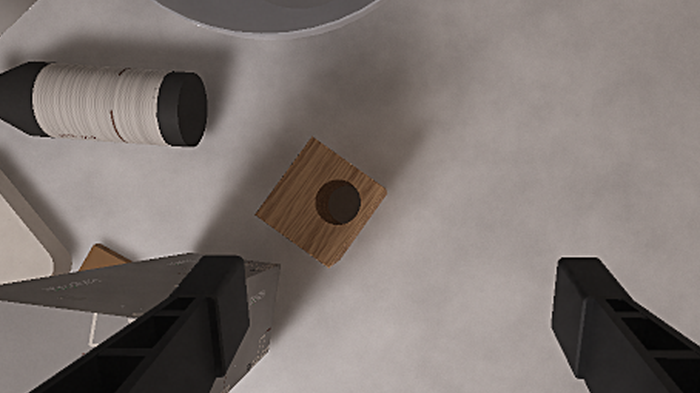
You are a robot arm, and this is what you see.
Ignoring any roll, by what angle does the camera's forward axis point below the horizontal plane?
84°
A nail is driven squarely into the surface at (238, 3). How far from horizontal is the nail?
37°
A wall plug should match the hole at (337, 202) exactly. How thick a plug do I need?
32mm
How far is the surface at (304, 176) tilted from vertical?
90°
